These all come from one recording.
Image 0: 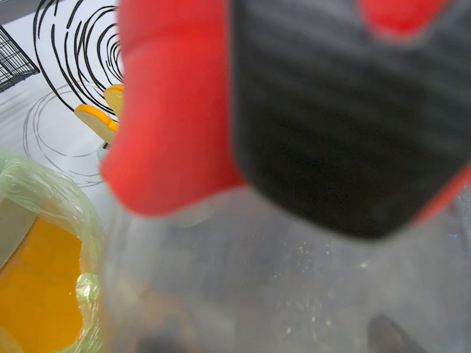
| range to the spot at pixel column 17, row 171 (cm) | 22 |
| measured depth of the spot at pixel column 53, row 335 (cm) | 20 |
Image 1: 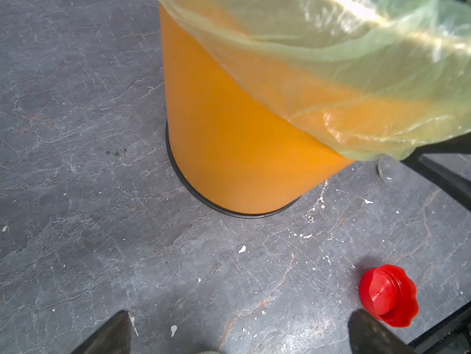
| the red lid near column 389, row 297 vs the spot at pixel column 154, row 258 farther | red lid near column 389, row 297 |
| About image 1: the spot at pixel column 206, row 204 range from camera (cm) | 31 |
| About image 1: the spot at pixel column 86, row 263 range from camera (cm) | 26 |
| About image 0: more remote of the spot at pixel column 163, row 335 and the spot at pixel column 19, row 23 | spot at pixel column 19, row 23 |
